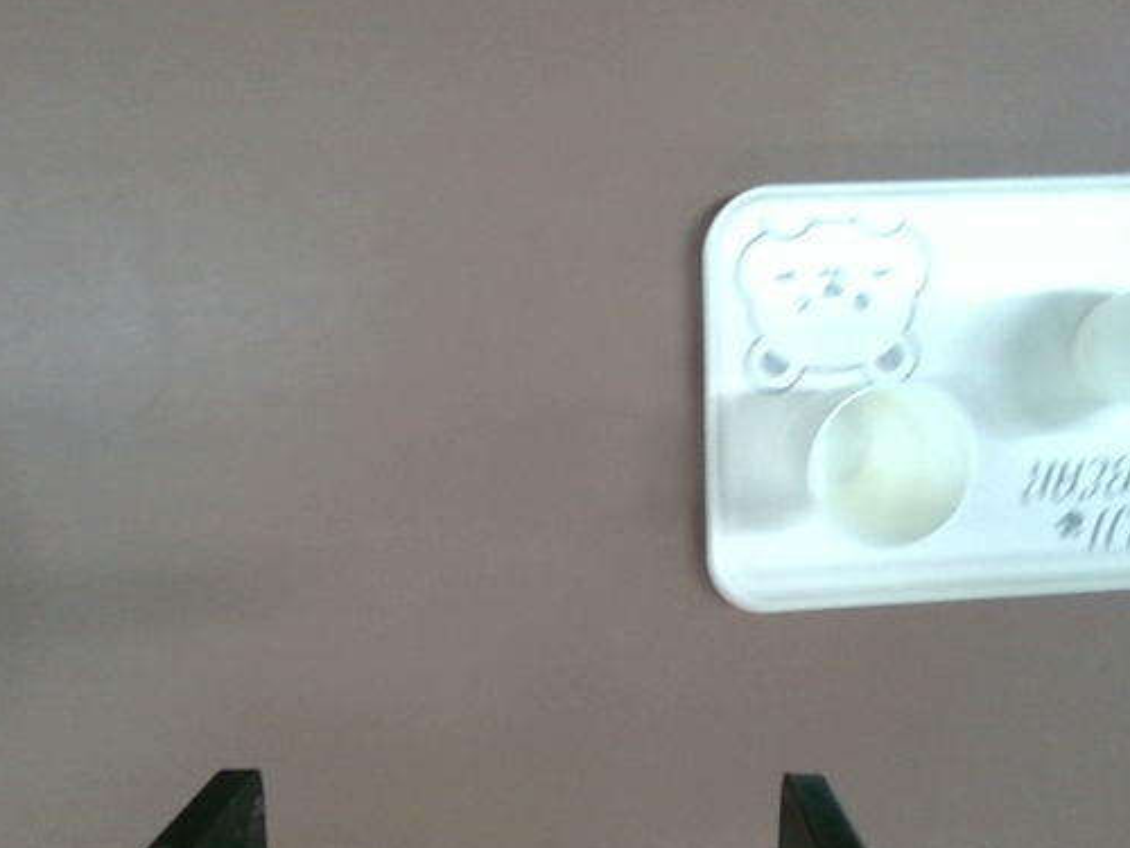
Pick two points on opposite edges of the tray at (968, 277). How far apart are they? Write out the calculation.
Physical size ≈ 22.4 cm
Edges: (990, 181), (1003, 595)
Size in pixels = √((1003 − 990)² + (595 − 181)²) = 414 px
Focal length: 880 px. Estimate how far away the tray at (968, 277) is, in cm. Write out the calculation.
Distance from the camera = focal length × physical size / size in pixels = 880 × 22.4 / 414 = 47.6 cm
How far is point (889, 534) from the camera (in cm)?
46.6
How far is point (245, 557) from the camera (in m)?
0.467
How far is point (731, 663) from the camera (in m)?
0.493
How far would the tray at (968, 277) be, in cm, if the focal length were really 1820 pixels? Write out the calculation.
Distance from the camera = focal length × physical size / size in pixels = 1820 × 22.4 / 414 = 98.5 cm
